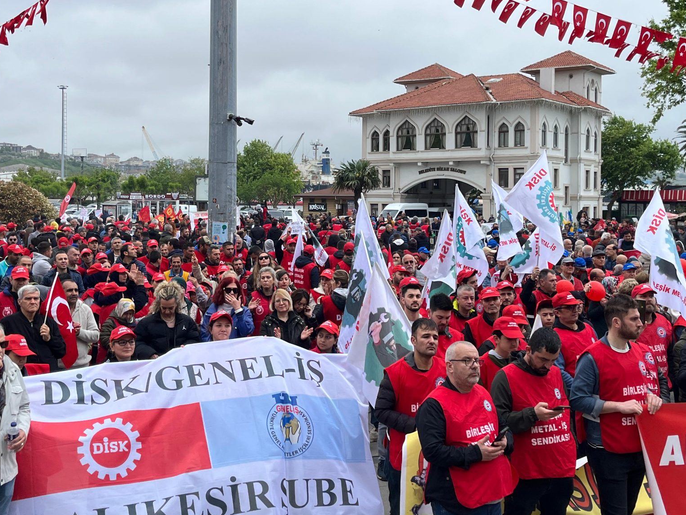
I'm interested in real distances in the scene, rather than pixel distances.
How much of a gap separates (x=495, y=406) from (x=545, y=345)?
0.47m

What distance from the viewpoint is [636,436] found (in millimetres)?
5106

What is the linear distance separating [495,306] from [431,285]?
3.97 meters

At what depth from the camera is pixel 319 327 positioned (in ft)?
25.0

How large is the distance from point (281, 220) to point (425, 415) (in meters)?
27.5

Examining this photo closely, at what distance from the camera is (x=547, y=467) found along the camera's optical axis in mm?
4913

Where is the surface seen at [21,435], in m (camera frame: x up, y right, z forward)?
(-1.02, -1.86, 4.90)

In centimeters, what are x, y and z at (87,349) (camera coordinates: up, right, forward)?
(-85, -238, 781)

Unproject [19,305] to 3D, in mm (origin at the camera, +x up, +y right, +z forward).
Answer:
(-393, -2693, 6977)

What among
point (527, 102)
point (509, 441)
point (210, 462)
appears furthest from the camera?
point (527, 102)

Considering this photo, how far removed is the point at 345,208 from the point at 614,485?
72.2m

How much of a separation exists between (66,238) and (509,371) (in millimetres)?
14090

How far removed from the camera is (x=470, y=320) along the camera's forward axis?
772 centimetres

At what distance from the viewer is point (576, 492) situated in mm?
5924

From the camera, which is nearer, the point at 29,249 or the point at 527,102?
the point at 29,249

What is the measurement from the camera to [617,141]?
259 feet

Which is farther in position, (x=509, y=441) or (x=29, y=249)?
(x=29, y=249)

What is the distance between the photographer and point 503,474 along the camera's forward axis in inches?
180

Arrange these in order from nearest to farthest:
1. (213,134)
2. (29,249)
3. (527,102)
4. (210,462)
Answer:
(210,462), (213,134), (29,249), (527,102)

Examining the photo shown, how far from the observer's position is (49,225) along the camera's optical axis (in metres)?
22.9

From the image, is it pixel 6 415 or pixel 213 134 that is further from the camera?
pixel 213 134

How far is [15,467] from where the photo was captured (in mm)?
4982

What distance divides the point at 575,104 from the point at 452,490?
6443 cm
